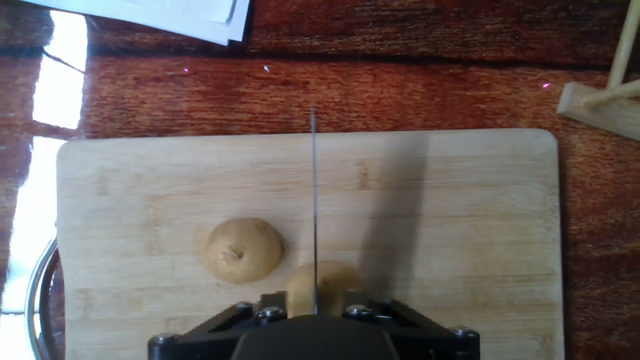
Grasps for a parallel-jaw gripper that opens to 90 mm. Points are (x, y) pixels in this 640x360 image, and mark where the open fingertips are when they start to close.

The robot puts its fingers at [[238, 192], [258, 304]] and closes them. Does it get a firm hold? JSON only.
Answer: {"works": true}

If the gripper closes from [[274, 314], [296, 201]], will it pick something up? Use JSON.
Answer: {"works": false, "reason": "slips"}

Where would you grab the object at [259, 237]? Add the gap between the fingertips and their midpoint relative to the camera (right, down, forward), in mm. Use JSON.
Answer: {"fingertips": [[211, 209], [278, 287]], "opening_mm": 66, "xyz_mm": [-51, 47, 291]}

